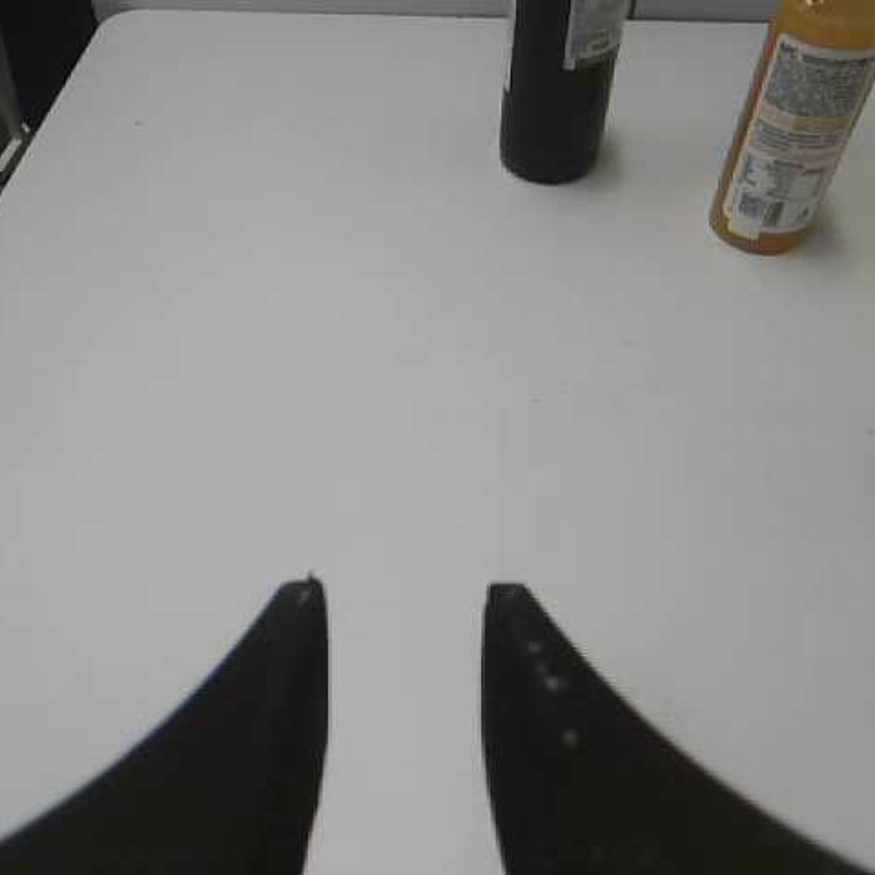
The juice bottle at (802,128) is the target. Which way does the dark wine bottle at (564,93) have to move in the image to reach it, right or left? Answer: Right.
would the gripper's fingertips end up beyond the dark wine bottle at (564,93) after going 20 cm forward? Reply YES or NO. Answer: NO.
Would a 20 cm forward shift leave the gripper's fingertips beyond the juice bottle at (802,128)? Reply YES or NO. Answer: NO.
